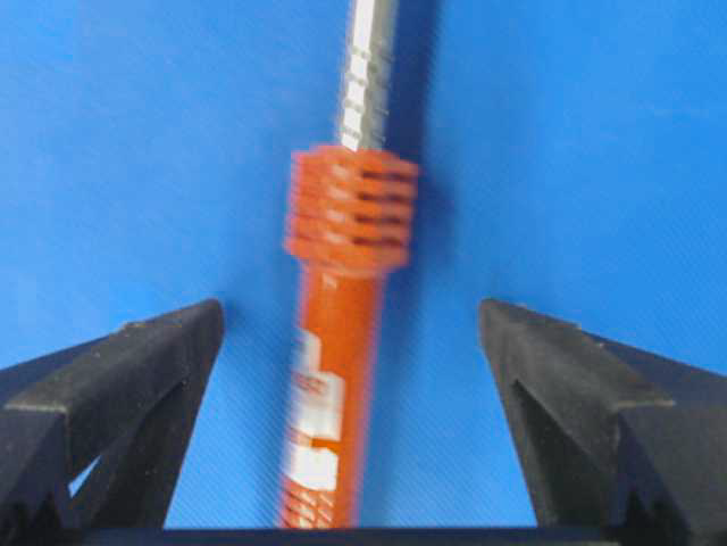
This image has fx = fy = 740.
How far into the scene is the surface at (x=102, y=98), counting from the camera? It's 15.8cm away.
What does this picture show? A long tool-like object with an orange handle and a silvery shaft lies on a blue surface, with two dark gripper fingers on either side.
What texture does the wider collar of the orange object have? Raised ridges
Give me the direct distance from the point at (x=341, y=375) to the surface at (x=444, y=77). About 6.6cm, straight-line.
Tell me how far into the scene the point at (x=341, y=375) sits, measured from the camera. Roughly 13.6cm.
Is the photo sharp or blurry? The photo is blurry, with the details looking soft and smeared.
